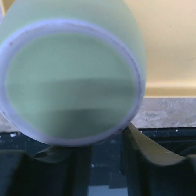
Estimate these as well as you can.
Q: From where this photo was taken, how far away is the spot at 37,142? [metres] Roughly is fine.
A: 0.22m
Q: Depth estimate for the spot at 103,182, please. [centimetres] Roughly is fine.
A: 27cm
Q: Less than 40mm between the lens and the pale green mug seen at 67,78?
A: no
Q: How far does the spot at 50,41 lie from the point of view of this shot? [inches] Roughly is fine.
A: 3in
